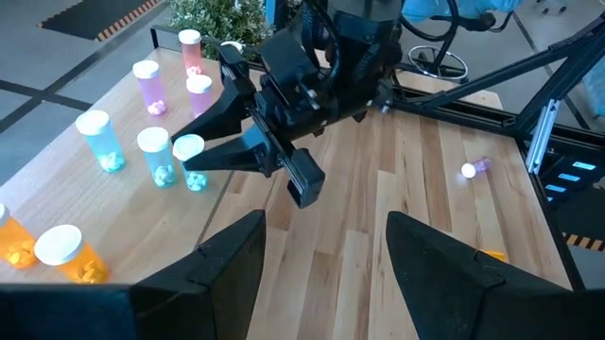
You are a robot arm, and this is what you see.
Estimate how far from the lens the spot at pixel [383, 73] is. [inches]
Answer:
10.6
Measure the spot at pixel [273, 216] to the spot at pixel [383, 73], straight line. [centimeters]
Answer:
29.0
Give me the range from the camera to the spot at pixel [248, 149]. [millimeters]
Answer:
289
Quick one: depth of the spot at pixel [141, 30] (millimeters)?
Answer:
2319
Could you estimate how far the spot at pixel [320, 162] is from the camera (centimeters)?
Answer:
57.1
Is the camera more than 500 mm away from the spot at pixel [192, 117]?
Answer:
no
